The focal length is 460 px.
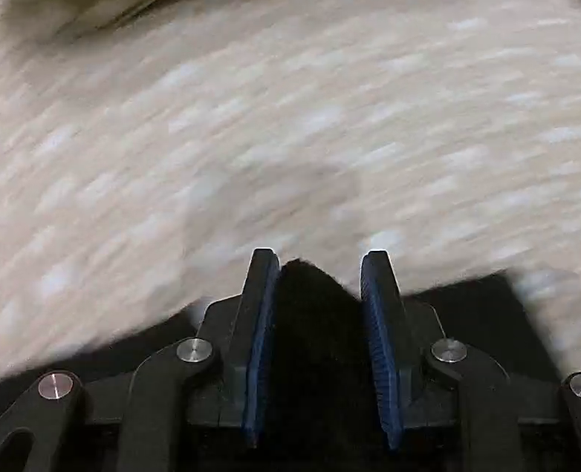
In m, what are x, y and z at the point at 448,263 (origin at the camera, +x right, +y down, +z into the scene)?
(0.087, 0.017, 0.245)

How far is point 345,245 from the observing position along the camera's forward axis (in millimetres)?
243

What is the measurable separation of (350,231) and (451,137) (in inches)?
4.18

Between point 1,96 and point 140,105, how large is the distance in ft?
0.36

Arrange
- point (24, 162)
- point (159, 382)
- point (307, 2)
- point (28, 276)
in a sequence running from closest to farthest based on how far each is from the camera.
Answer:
point (159, 382) < point (28, 276) < point (24, 162) < point (307, 2)

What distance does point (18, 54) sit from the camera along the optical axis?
0.29 m

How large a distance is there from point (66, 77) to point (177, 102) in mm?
89

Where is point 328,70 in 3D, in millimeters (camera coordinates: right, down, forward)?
(27, -116, 306)

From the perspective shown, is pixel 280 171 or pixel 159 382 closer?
pixel 159 382

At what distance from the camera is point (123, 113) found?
270mm

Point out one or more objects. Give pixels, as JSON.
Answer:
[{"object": "black pants", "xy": [316, 341]}]

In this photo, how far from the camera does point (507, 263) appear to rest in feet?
0.81

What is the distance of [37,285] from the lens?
0.692 ft

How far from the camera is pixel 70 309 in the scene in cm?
20.8

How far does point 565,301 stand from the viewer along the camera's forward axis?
23.9 centimetres

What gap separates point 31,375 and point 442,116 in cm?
29.6

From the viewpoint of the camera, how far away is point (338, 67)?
0.31 meters

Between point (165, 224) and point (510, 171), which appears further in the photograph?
point (510, 171)
